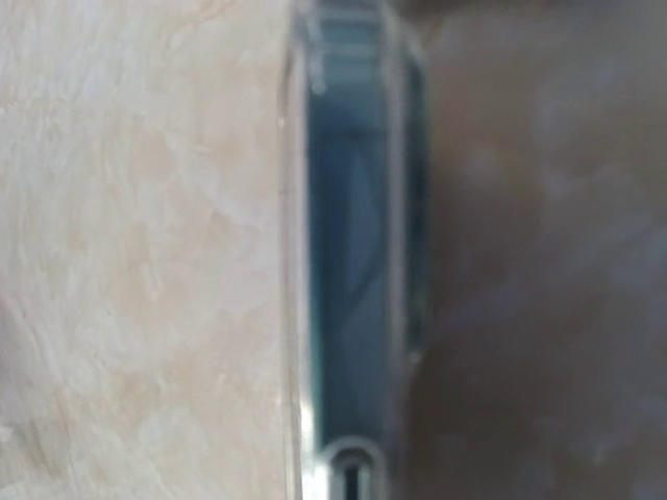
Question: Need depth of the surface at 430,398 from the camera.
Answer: 0.107 meters

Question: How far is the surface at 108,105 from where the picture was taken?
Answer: 0.188 meters

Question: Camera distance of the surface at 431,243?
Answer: 0.103 meters

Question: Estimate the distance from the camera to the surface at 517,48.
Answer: 0.087 meters

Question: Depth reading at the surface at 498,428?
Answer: 0.097 meters

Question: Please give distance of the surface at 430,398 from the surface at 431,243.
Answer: 0.032 meters

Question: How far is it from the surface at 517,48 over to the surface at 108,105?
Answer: 0.155 meters

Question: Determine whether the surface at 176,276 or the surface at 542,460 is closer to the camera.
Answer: the surface at 542,460

